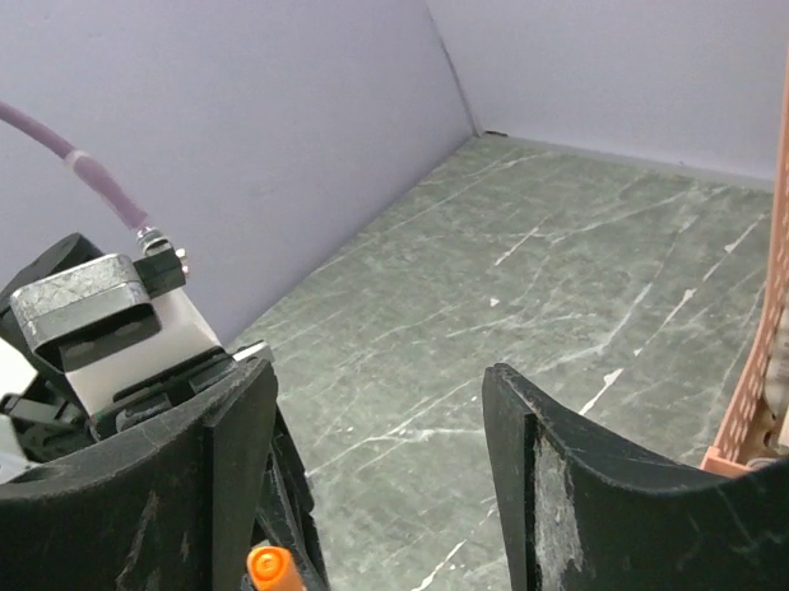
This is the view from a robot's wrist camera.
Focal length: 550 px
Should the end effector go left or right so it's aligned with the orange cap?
I'd say left.

